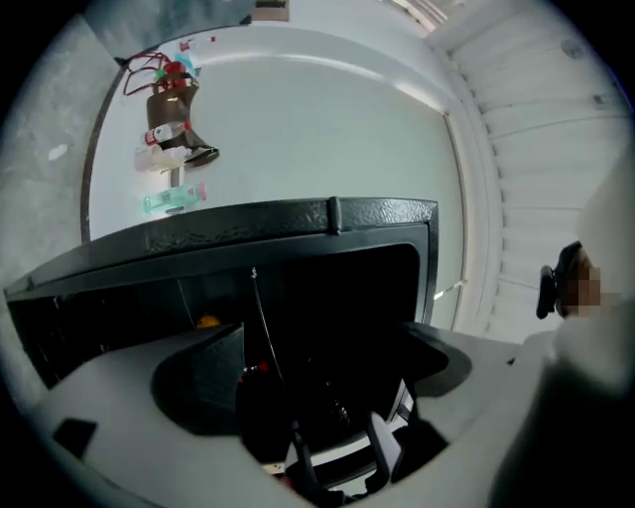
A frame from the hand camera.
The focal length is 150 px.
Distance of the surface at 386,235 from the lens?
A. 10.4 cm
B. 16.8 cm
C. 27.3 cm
A. 10.4 cm
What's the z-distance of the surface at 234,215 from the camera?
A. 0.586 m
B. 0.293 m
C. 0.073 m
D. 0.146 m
C. 0.073 m
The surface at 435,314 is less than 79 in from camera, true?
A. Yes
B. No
A. Yes
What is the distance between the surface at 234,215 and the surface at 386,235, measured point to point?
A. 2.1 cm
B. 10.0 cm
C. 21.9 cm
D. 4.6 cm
B. 10.0 cm
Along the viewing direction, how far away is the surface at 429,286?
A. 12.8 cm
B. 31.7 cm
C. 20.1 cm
A. 12.8 cm
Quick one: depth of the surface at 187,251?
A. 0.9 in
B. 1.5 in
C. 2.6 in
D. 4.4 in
C. 2.6 in
